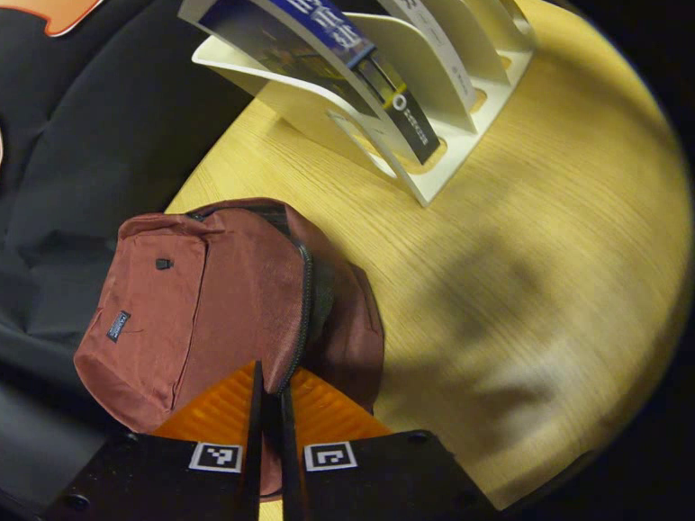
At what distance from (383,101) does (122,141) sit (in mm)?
470

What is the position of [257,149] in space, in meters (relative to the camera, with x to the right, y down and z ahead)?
(-0.136, -0.205, 0.418)

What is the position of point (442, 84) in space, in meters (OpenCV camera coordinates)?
(0.088, -0.149, 0.178)

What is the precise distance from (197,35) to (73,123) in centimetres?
28.2

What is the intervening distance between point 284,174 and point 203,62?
19.7cm

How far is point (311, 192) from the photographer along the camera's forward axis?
0.33 meters

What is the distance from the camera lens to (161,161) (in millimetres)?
451

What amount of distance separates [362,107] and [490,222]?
0.14 meters

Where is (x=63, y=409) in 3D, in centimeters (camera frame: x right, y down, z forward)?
(-57.5, 41.0, 31.2)

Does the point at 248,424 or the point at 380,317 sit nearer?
the point at 248,424

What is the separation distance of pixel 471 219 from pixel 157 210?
614 millimetres

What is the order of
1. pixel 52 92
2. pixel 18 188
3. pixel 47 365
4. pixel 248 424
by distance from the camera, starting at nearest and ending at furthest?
pixel 248 424, pixel 52 92, pixel 18 188, pixel 47 365

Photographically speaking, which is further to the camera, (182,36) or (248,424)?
(182,36)

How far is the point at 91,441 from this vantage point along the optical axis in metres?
0.30

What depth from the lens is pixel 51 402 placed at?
30.1 cm

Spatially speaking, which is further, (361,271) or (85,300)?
(85,300)

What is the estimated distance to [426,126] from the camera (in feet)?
0.71

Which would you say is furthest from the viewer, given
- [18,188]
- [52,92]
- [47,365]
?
[47,365]

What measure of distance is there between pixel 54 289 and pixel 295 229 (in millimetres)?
663

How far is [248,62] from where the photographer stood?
25.0 cm

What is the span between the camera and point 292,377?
0.12 meters

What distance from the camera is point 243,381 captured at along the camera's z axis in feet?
0.37

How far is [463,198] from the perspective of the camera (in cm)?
23.1
